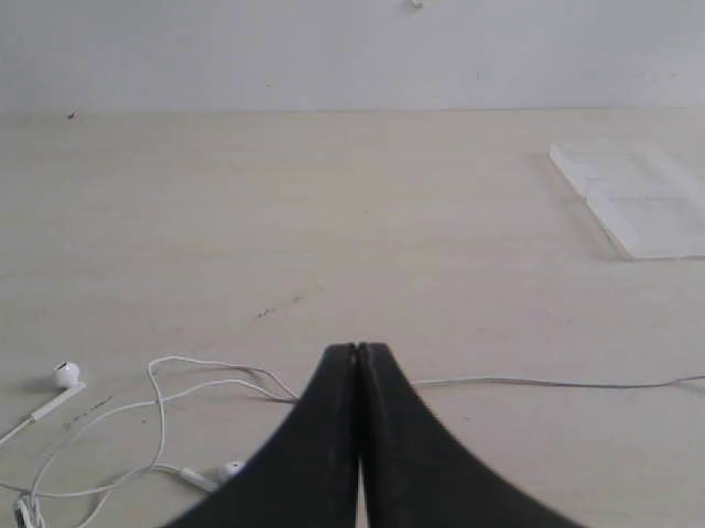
what's the real distance the spot at pixel (407,106) to the spot at pixel (161,502)
Report lengths in centimeters.
Best guess: 53.8 cm.
What's the distance to the earbud near (66,374) from the camera position? Report lengths in centimeters.
It's about 32.8 cm away.
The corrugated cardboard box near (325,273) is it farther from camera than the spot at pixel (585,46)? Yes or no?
I can't answer that: there isn't a corrugated cardboard box in the photo.
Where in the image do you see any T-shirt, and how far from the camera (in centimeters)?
I don't see any T-shirt in this image.
